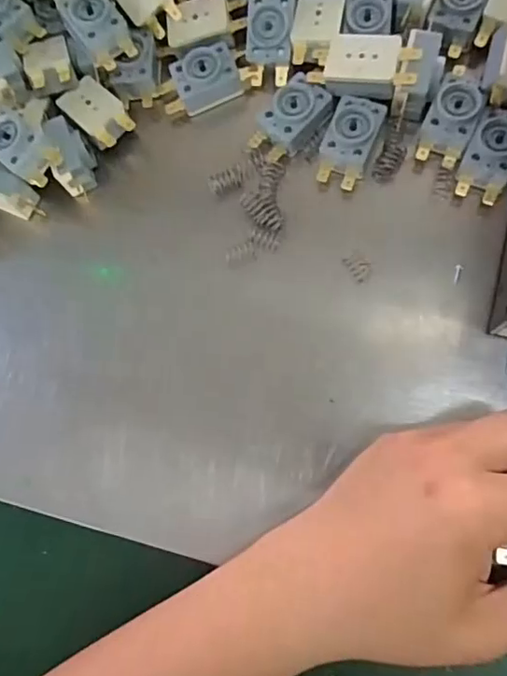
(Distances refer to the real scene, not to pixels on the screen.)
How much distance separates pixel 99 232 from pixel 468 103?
0.731ft

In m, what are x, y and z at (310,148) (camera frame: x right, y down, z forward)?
(0.033, -0.109, 0.326)

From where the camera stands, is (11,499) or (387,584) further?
(11,499)

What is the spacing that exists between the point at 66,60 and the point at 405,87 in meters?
0.196

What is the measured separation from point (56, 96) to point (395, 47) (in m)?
0.199

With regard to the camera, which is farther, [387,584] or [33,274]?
[33,274]

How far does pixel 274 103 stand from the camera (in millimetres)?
316

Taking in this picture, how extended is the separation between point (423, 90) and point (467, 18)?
54mm

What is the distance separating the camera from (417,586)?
206 mm

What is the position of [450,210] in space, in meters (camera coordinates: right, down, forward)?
(0.109, -0.071, 0.314)

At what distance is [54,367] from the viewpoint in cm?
32.5

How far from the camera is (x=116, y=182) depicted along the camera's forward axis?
1.177 feet

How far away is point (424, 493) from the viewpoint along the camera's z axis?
212 mm

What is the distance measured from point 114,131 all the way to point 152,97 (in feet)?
0.129

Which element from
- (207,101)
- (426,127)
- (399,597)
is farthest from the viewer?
(207,101)

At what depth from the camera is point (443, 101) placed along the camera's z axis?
302 mm

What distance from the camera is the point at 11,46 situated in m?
0.327

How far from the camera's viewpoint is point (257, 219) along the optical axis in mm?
316

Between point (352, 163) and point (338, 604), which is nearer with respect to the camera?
point (338, 604)

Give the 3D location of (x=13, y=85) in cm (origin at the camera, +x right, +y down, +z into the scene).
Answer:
(-13.6, -14.3, 31.9)

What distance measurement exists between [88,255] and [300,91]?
15.6 centimetres

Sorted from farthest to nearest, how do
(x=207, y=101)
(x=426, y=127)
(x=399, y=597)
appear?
(x=207, y=101) → (x=426, y=127) → (x=399, y=597)

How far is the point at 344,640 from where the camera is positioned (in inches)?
8.67
